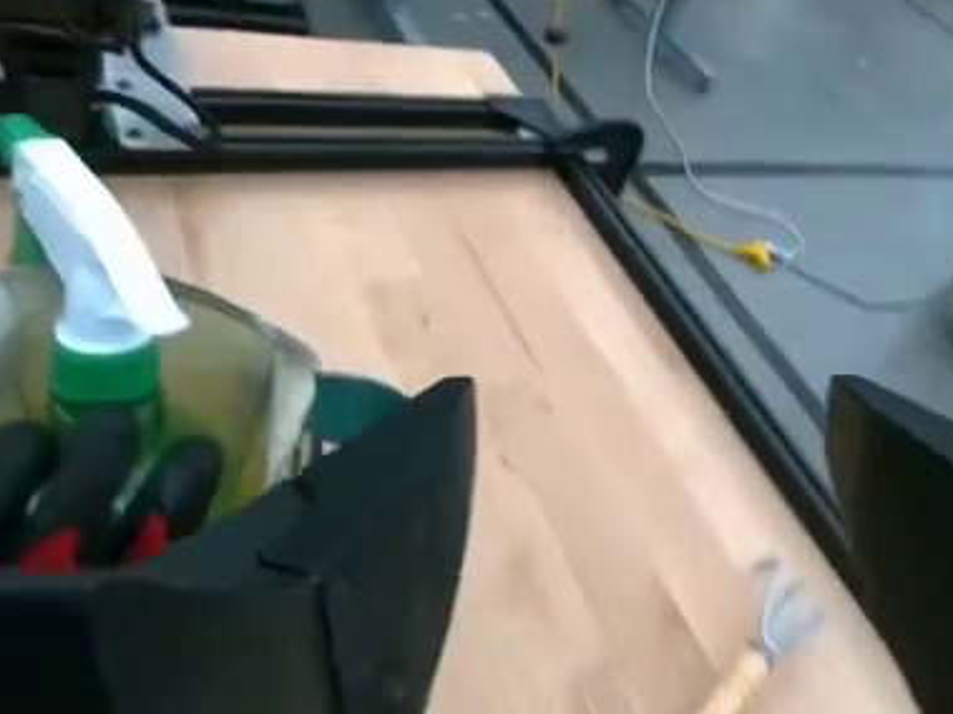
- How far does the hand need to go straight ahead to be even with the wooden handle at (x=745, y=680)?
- Still 7.7 inches.
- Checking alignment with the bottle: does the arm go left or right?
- That's left.
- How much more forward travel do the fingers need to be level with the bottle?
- Looks like 5.3 inches.
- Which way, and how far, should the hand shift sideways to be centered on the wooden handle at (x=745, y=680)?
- About 2.9 inches right.
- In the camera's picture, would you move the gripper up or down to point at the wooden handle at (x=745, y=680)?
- Looks like down.
